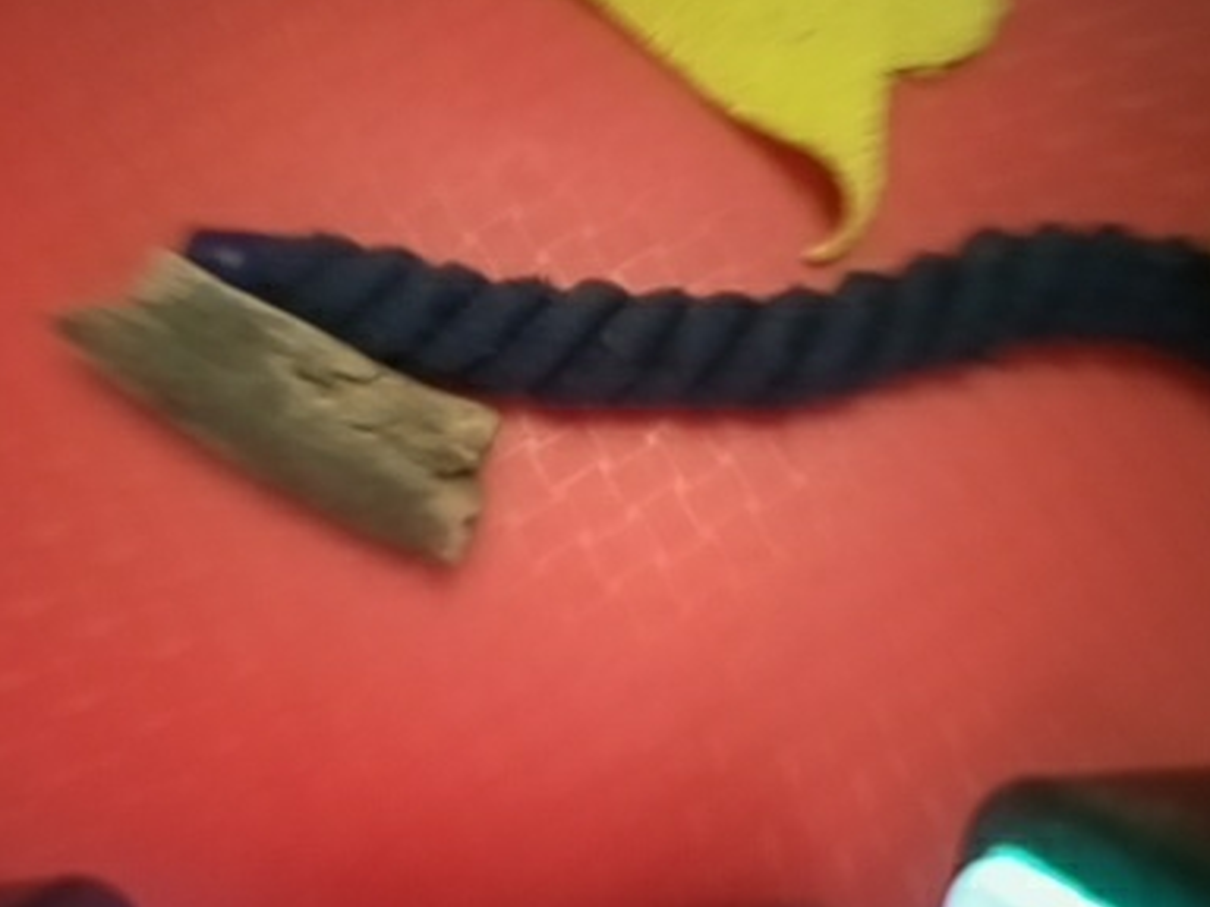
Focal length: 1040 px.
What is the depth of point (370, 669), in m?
0.155
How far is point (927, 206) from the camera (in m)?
0.171
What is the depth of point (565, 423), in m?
0.161
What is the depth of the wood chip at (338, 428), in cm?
15.7
